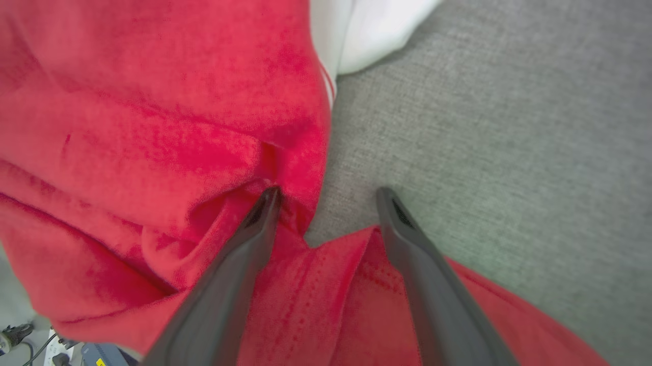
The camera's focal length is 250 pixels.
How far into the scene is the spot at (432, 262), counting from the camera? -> 2.9 inches
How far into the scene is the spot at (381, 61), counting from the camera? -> 4.1 inches
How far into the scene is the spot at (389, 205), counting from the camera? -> 3.6 inches
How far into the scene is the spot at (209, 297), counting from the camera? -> 2.5 inches
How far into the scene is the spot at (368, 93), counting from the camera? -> 4.2 inches
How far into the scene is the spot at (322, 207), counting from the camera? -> 4.6 inches
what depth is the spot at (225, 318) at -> 2.4 inches
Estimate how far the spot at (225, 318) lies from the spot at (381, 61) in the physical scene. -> 4.2 inches
